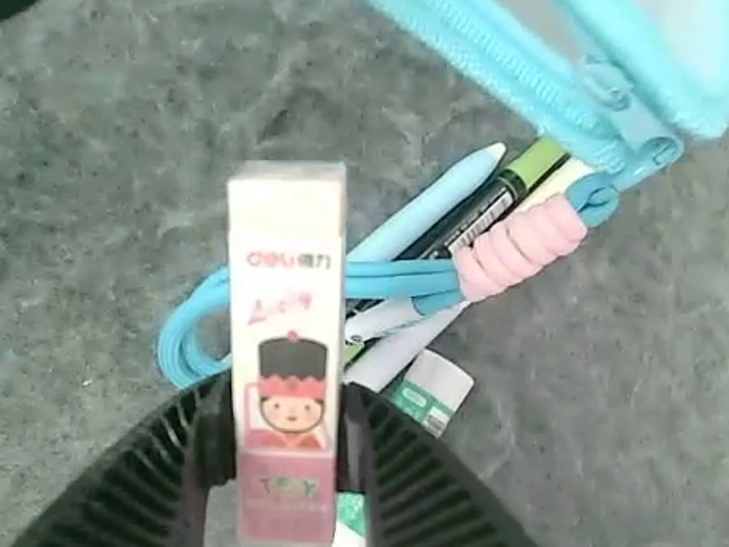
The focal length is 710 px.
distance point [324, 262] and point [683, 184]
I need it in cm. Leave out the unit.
20.0
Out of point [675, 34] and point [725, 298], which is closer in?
point [675, 34]
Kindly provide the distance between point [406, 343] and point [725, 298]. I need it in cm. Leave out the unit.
12.2
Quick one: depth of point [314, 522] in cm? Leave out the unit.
11.6
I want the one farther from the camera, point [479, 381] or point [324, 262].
point [479, 381]
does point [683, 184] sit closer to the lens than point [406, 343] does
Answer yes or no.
no
